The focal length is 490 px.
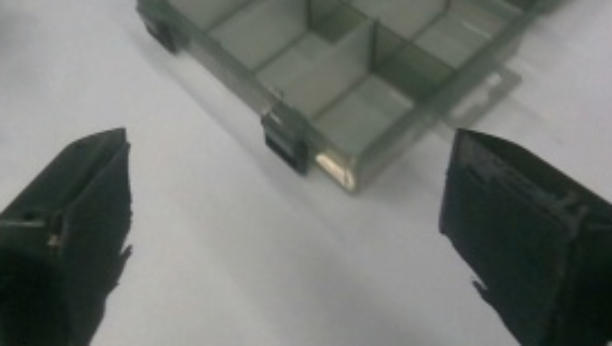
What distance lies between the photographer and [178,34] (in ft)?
0.89

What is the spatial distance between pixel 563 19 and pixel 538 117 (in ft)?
0.23

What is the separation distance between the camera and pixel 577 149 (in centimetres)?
24.5

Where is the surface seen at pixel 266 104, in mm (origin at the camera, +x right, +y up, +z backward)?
(-20, 33, -237)

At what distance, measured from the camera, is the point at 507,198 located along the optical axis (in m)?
0.09

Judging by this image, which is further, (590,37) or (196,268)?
(590,37)

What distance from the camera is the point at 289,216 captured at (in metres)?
0.24

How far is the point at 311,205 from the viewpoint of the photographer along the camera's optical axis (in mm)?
239

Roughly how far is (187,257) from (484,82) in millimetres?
173

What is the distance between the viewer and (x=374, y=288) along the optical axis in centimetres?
21.9

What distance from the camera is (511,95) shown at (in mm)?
261

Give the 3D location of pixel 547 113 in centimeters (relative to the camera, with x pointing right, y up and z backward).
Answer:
(11.6, 3.0, -25.5)

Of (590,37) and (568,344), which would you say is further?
(590,37)

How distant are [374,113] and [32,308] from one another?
214 millimetres

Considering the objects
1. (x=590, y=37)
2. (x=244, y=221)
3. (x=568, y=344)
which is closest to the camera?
(x=568, y=344)

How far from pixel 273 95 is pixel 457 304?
11.7cm

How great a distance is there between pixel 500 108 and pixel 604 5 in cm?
9.3

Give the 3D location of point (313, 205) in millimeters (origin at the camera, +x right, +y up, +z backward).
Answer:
(3, -15, -239)

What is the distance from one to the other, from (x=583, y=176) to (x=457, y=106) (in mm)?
62

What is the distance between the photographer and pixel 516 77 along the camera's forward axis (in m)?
0.26

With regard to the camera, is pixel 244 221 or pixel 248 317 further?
pixel 244 221

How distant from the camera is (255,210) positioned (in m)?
0.24

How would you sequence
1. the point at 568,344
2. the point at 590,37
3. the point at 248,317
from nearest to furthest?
the point at 568,344, the point at 248,317, the point at 590,37
